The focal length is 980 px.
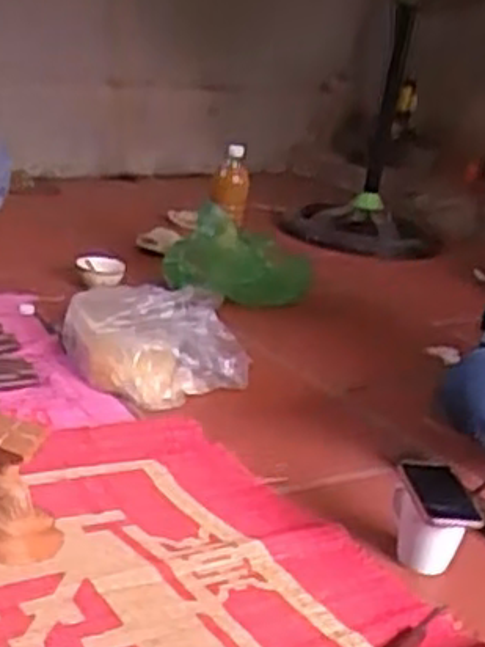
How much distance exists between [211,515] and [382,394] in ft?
1.901

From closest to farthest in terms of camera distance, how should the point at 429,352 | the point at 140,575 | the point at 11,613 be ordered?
the point at 11,613 → the point at 140,575 → the point at 429,352

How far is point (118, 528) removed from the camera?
128.2 centimetres

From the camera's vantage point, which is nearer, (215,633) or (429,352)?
(215,633)

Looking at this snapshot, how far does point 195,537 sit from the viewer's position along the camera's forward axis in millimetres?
1294

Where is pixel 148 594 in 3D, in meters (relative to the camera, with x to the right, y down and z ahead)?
(-0.113, 0.328, 1.165)

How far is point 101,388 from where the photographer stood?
1681 mm

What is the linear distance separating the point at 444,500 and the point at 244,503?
27.6cm

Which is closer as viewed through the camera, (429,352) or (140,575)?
(140,575)

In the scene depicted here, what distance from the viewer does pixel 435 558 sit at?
1.317 metres

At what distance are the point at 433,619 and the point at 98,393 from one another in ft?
2.349

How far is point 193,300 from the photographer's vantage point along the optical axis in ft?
5.859

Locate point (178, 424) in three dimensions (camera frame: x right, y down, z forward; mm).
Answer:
(-103, 163, 1584)

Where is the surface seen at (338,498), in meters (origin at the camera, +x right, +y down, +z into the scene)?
(0.145, 0.265, 1.496)

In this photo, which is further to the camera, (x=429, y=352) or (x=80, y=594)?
(x=429, y=352)

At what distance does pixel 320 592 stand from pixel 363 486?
1.065 ft

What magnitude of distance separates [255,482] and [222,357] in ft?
1.131

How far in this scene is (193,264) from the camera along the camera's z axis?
7.324ft

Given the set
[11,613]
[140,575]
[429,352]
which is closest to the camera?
[11,613]

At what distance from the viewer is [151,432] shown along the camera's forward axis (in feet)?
5.096

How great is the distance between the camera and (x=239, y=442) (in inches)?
62.11

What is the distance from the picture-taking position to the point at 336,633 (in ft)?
3.763

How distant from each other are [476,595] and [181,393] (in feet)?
2.075
